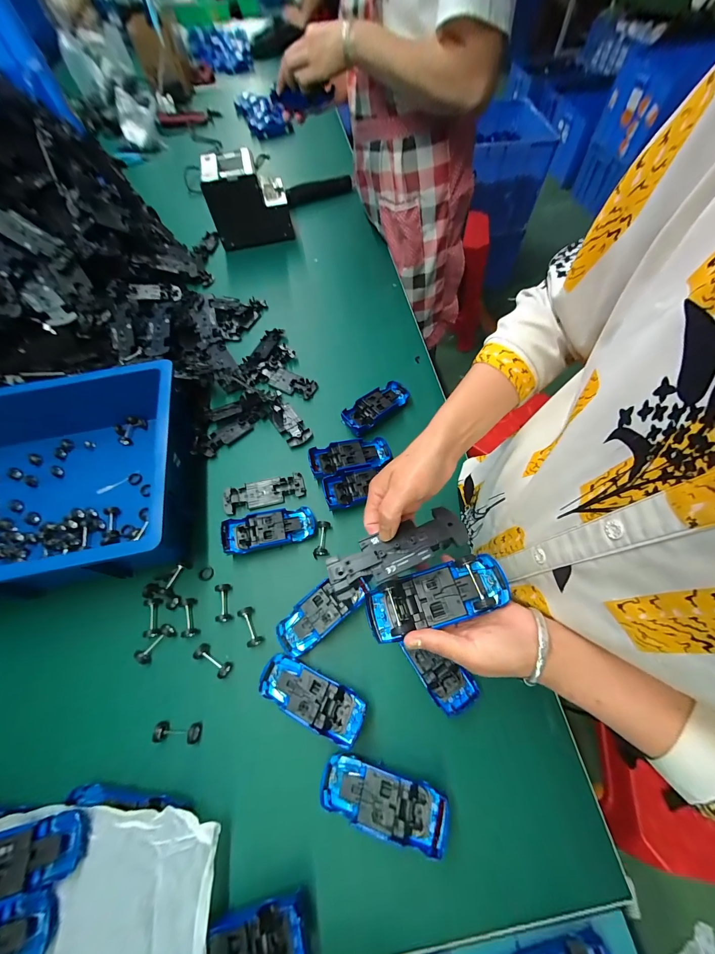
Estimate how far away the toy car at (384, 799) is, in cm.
35.5
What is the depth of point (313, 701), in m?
0.38
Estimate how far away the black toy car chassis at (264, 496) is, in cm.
52.6
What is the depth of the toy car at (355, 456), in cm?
53.2
